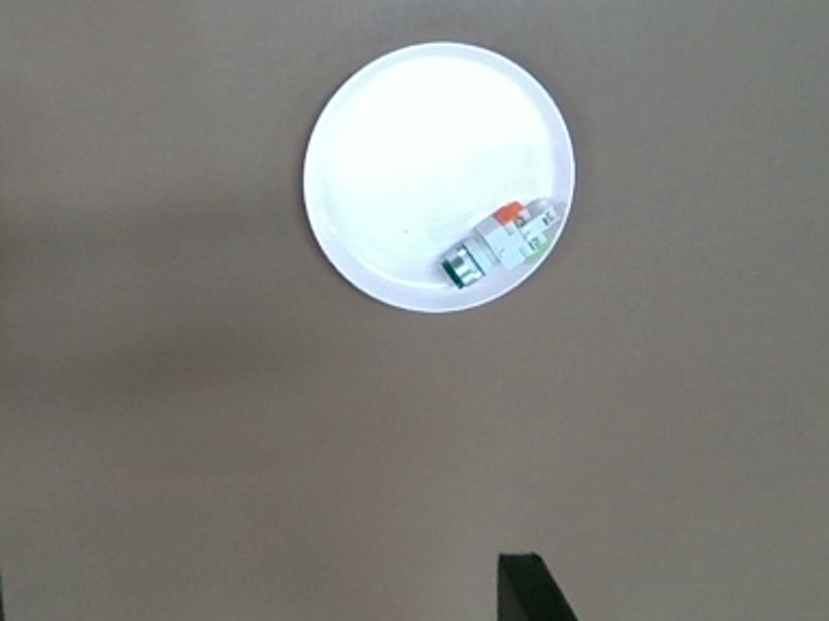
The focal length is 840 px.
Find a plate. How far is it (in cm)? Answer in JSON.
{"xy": [443, 133], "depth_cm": 58.0}
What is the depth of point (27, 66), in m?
0.578
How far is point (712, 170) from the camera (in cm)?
58.6
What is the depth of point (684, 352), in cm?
61.6
